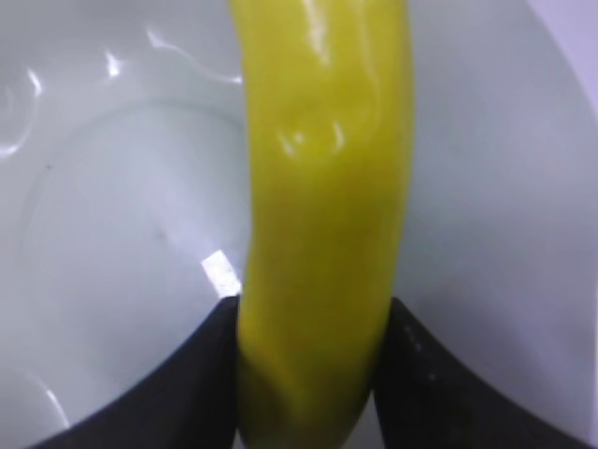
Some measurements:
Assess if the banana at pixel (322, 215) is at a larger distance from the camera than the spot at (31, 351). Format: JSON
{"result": false}
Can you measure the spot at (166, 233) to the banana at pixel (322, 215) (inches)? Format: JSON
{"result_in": 3}
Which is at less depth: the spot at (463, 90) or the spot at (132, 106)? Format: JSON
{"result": "spot at (463, 90)"}
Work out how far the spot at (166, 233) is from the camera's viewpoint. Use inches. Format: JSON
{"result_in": 6}
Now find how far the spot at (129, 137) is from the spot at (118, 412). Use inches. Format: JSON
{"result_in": 4}
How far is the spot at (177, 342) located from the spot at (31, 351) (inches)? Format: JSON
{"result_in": 2}
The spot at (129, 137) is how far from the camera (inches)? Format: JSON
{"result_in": 6}
